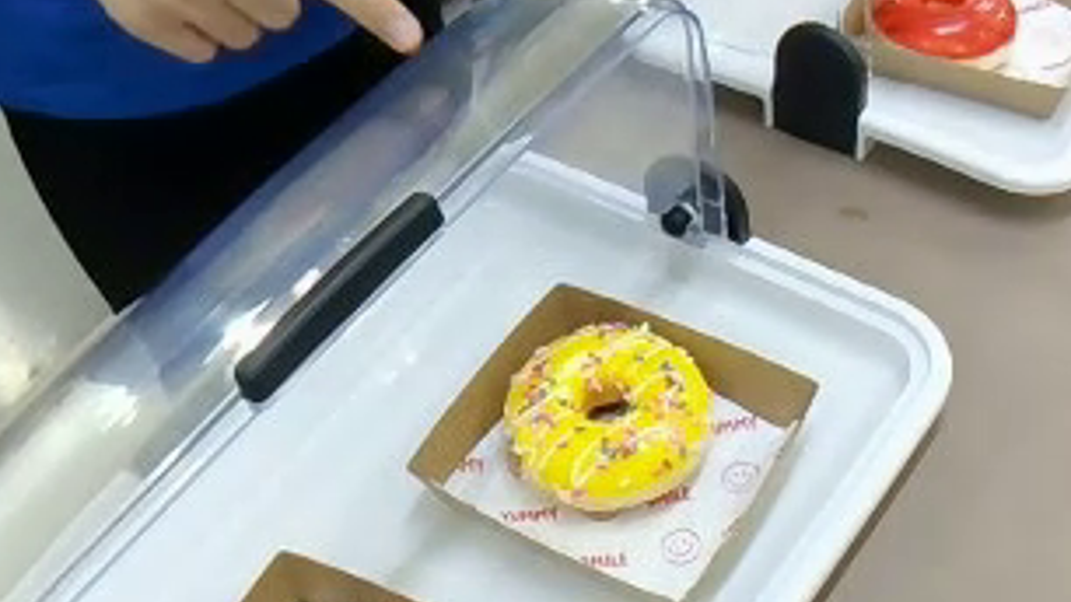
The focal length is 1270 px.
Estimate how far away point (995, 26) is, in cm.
67.7
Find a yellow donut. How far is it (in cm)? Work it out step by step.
Pixel: (610, 411)
Edge pixels: (515, 459), (701, 376)
Span in the image = √((701 - 515)² + (459 - 376)²) = 204 px
Real span ≈ 9.1 cm
Distance from the camera = focal length × real span / span in the image = 1270 × 9.1 / 204 = 56.7 cm
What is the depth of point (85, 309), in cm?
205.8
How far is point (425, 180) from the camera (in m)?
0.434
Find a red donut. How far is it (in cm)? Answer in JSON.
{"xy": [936, 8], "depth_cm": 68.6}
